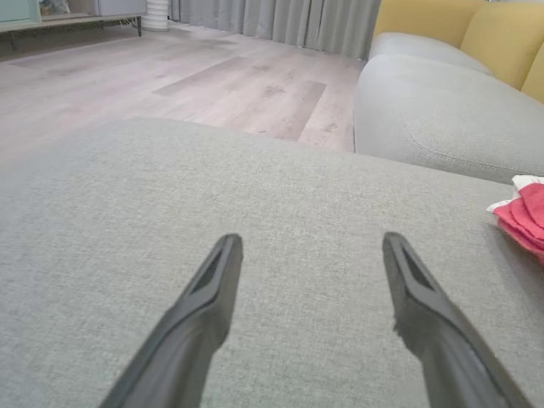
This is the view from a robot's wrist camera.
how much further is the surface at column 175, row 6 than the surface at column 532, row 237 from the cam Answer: 11.1 ft
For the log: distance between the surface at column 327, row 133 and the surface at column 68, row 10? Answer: 6.1 ft
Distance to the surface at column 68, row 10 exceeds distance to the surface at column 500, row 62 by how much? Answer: 2.0 ft
